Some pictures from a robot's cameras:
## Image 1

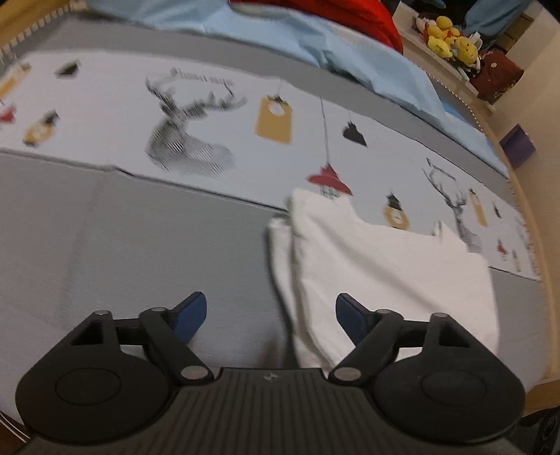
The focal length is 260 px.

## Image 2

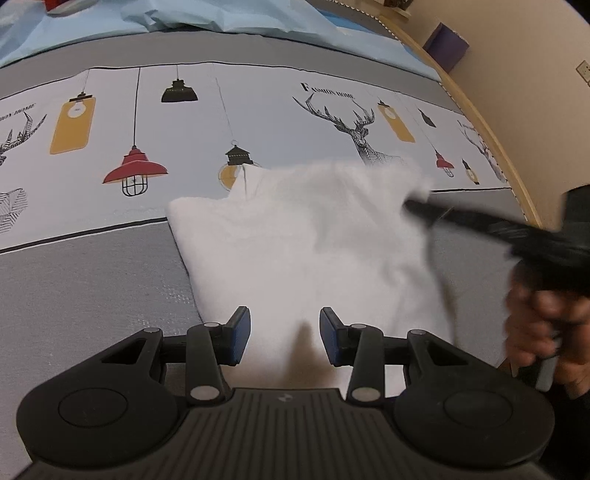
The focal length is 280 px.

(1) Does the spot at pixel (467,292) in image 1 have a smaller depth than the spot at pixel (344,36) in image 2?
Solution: yes
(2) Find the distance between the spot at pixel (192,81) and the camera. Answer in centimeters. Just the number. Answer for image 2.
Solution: 37.7
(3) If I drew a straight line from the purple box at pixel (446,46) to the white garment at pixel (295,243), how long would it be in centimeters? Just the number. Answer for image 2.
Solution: 145.2
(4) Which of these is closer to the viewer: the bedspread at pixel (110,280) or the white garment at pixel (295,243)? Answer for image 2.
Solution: bedspread
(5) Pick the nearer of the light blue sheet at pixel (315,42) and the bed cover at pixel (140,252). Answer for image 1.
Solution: bed cover
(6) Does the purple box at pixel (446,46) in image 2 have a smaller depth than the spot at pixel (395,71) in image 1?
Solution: no
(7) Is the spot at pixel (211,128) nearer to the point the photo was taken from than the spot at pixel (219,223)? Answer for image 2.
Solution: no
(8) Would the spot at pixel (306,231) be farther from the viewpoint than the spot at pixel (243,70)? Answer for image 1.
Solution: no
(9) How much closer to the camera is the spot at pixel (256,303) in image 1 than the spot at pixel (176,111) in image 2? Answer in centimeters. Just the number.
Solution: 5.8
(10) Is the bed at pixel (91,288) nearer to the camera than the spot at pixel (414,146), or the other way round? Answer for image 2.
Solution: bed at pixel (91,288)
